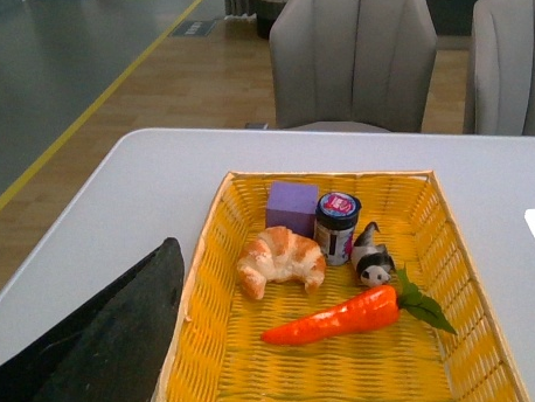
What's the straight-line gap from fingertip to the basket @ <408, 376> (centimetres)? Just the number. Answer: 38.1
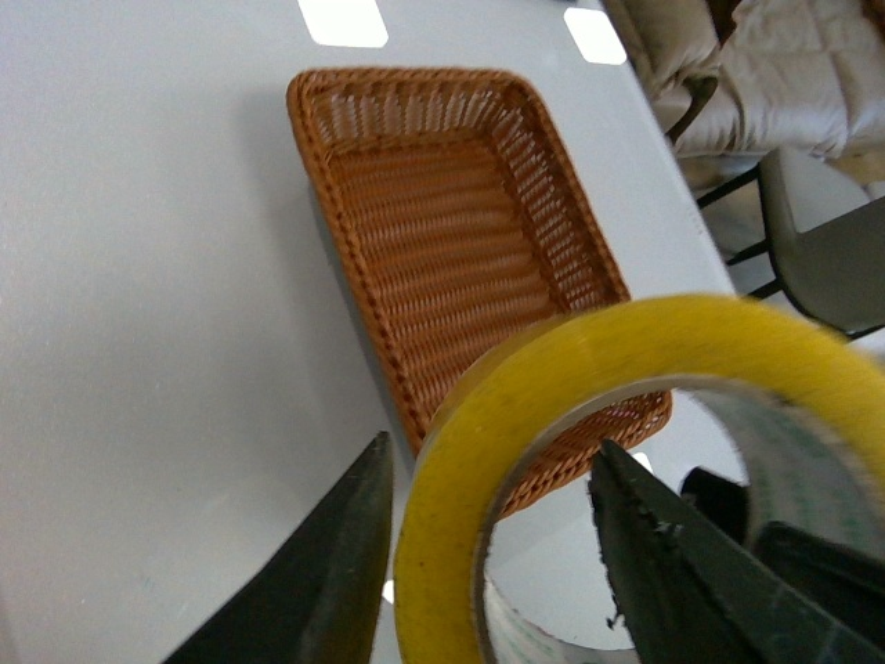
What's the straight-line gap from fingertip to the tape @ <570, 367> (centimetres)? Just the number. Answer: 2.3
